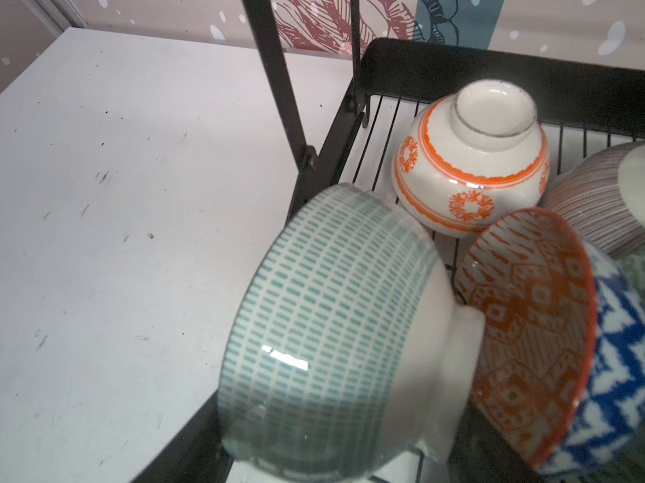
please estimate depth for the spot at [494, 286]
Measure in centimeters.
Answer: 16.7
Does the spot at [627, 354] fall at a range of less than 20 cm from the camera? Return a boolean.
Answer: True
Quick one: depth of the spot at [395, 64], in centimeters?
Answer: 22.6
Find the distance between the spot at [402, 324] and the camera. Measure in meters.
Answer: 0.072
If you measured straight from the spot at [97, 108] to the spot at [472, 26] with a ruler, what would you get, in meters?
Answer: 0.456
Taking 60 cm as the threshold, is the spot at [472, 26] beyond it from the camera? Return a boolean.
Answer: False
